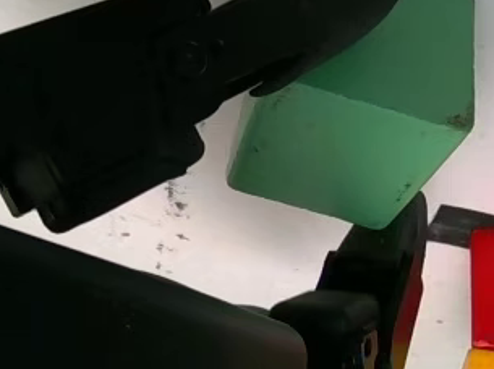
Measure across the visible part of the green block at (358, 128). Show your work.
Physical size ≈ 6.2 cm
Endpoints: (272, 198), (472, 36)
Size in pixels = sqrt((472 - 272)^2 + (198 - 36)^2) = 257 px
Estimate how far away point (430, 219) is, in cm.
25.5
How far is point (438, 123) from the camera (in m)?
0.14
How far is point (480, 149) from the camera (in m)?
0.21
